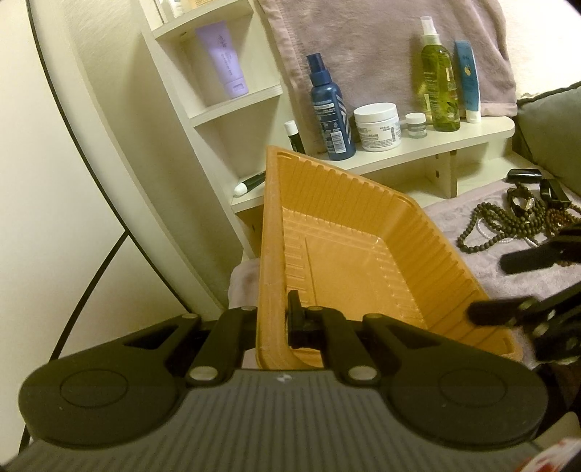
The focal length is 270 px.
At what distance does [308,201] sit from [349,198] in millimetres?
53

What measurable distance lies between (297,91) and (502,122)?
0.355 m

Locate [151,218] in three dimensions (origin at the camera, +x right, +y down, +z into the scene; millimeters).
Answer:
(-227, -16, 427)

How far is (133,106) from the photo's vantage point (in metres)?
0.367

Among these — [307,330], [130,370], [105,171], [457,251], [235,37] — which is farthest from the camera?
[105,171]

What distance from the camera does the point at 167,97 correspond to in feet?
1.207

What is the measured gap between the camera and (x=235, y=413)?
0.044m

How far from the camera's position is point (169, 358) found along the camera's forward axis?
0.062m

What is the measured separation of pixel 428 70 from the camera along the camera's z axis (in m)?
0.307

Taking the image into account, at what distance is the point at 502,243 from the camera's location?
10.27 inches

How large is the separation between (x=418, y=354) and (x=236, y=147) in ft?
1.316

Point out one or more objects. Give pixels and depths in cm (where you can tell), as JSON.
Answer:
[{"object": "grey cushion", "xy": [552, 131]}, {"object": "blue tube", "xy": [468, 80], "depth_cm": 31.0}, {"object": "green bottle", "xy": [438, 87], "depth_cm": 30.9}, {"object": "white jar", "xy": [378, 125], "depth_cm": 32.9}, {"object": "white shelf", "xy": [418, 153], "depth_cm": 32.4}, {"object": "blue spray bottle", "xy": [330, 113], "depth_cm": 32.7}]

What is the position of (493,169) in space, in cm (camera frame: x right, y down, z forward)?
(39.4, -11.0, 39.1)

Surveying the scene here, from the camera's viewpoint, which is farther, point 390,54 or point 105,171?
point 105,171

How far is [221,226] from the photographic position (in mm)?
507

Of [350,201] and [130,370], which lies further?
[350,201]

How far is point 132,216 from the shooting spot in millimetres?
418

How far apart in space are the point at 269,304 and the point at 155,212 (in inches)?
15.51
